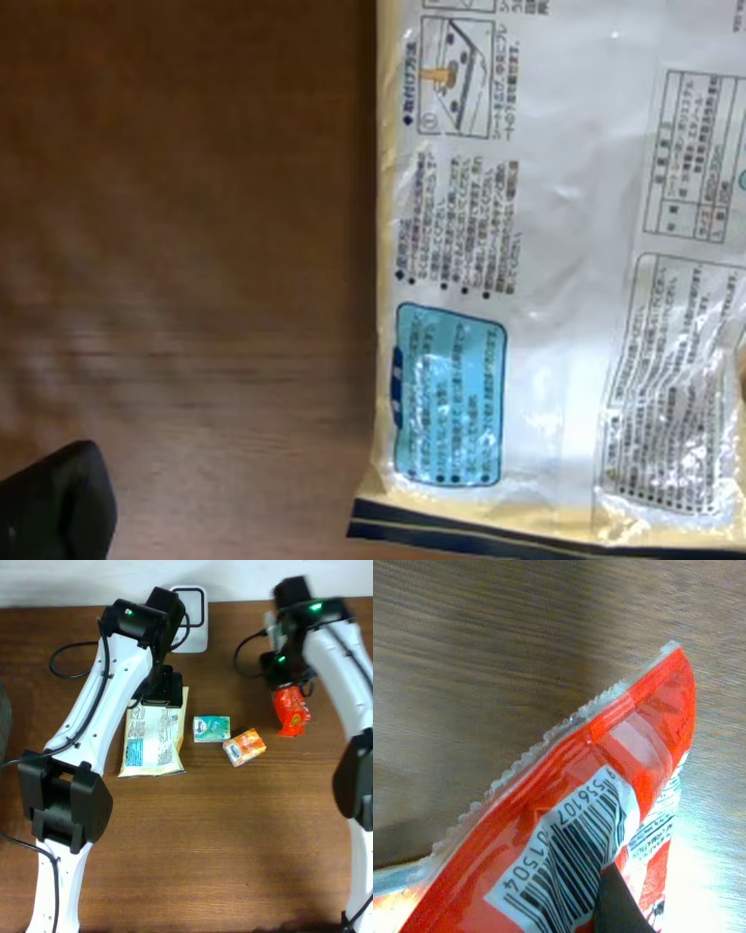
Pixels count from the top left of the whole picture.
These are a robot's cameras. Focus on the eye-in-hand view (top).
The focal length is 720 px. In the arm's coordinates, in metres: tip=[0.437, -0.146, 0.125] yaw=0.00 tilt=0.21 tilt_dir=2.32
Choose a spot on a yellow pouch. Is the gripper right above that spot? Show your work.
Yellow pouch: at (620, 205)
Where the gripper would land: (519, 239)
Error right in the picture ≈ 0.026 m
Error up in the picture ≈ 0.011 m
Picture right, in the arm's axes = (cos(yaw), sin(yaw)) = (cos(0.00), sin(0.00)) = (1.000, 0.000)
Picture up, in the arm's axes = (-sin(yaw), cos(yaw)) = (0.000, 1.000)
Move = error right × picture right + error up × picture up = 0.026 × (1.000, 0.000) + 0.011 × (0.000, 1.000) = (0.026, 0.011) m
Goal = tip + move = (0.437, -0.146) + (0.026, 0.011) = (0.463, -0.135) m
Distance to move = √(0.026² + 0.011²) = 0.028 m
Lined up (within 0.02 m)? 0.028 ≥ 0.02, so no
